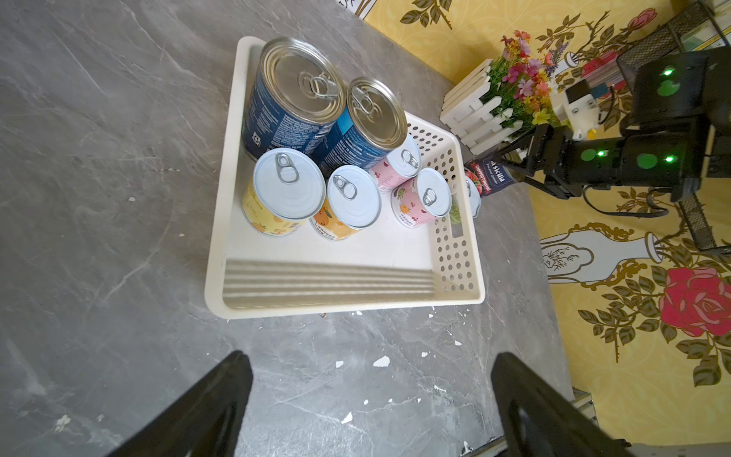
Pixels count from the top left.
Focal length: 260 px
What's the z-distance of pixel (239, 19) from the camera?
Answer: roughly 355 mm
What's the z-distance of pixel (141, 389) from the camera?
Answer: roughly 209 mm
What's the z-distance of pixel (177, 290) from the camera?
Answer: roughly 239 mm
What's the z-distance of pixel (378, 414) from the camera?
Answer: roughly 315 mm
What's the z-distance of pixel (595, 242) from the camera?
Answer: roughly 663 mm
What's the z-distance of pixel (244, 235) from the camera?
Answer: roughly 282 mm
